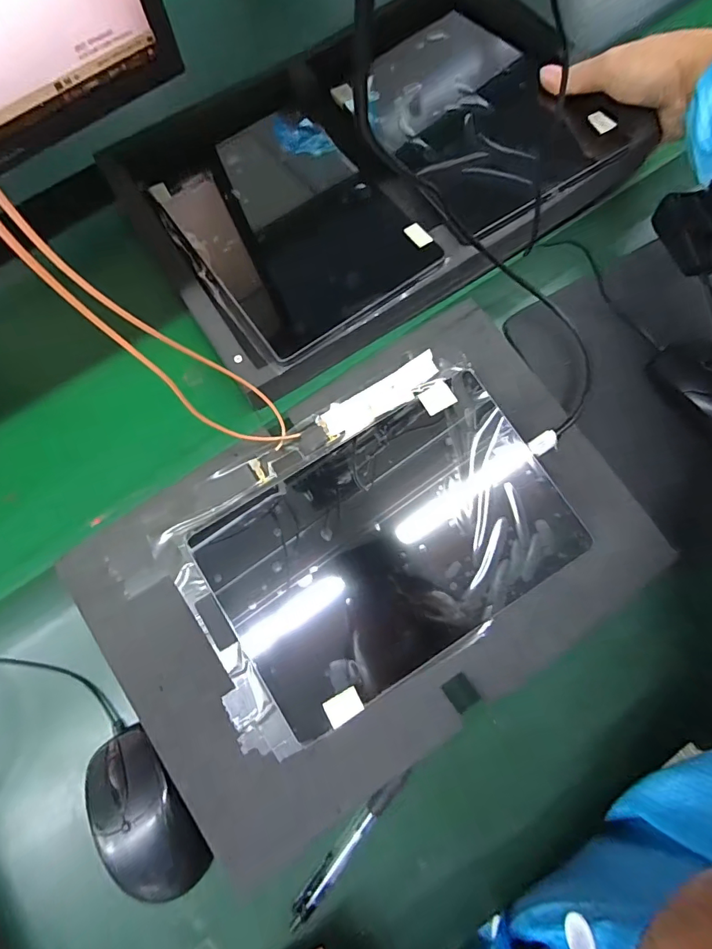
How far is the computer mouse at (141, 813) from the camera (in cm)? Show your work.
Edge pixels: (101, 745), (183, 895)
Physical size parallel to the image plane: about 11.7 cm
Apparent size = sqrt((183 - 101)^2 + (895 - 745)^2) = 171 px
Focal length: about 450 px
Distance = focal length * physical size / apparent size = 450 * 11.7 / 171 = 30.8 cm
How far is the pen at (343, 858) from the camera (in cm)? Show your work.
Edge pixels: (406, 772), (293, 932)
Physical size parallel to the image plane: about 13.8 cm
Apparent size = sqrt((406 - 293)^2 + (932 - 772)^2) = 196 px
Distance = focal length * physical size / apparent size = 450 * 13.8 / 196 = 31.7 cm
